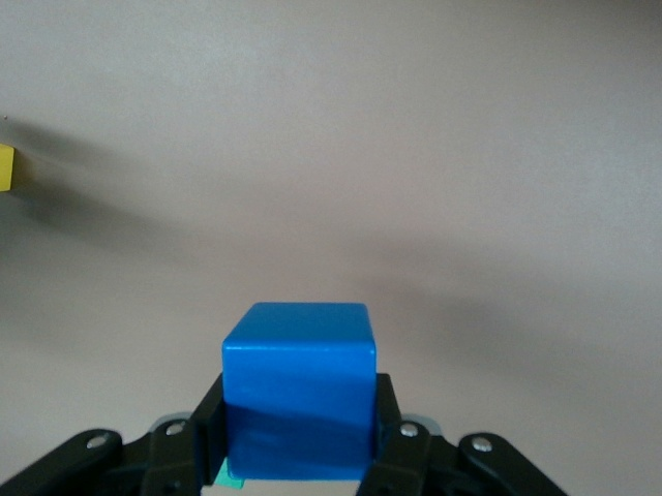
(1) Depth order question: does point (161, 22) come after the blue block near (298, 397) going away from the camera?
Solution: Yes.
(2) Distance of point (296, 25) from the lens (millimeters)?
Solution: It's 387 mm away.
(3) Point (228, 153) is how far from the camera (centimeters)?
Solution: About 42.1 cm.
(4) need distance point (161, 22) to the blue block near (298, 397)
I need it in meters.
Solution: It's about 0.411 m.
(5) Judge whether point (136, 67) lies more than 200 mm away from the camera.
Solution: Yes.
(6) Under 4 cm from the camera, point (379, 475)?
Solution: No.
